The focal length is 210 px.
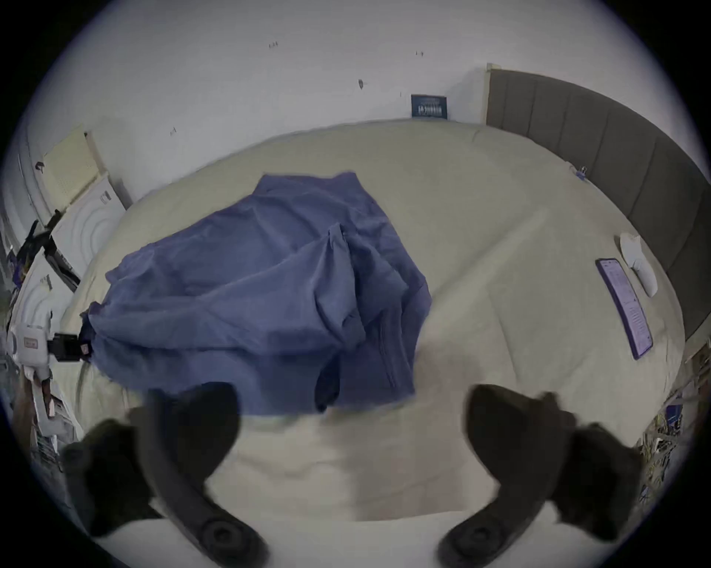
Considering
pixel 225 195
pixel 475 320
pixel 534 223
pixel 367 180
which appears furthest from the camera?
pixel 225 195

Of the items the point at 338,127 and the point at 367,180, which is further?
the point at 338,127

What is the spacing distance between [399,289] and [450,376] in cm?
9.5

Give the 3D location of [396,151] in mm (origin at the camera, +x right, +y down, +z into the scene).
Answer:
(92, -303, 411)

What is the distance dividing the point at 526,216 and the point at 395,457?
328 mm

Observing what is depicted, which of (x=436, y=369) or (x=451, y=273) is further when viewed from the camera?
(x=451, y=273)

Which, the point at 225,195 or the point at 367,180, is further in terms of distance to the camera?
the point at 225,195

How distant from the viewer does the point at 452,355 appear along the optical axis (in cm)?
14.6

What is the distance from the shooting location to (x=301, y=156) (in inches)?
18.39

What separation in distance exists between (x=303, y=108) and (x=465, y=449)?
1.116 metres

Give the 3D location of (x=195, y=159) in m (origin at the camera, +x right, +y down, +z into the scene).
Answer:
(-0.853, -0.666, 0.773)

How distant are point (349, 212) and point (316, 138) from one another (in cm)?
51.4

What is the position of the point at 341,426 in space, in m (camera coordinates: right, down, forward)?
(-0.010, 0.099, 0.125)

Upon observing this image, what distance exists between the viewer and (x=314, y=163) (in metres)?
0.415

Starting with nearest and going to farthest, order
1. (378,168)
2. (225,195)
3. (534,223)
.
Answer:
(534,223), (378,168), (225,195)

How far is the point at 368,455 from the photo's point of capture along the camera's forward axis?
0.111 metres

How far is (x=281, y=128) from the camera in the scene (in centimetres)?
75.4

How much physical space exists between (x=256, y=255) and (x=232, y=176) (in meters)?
0.396

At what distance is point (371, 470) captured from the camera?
10.5 centimetres

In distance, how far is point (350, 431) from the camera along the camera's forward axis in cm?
12.3

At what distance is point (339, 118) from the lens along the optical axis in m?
0.749

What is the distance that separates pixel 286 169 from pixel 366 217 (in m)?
0.282

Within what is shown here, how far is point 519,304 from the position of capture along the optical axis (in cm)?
16.1
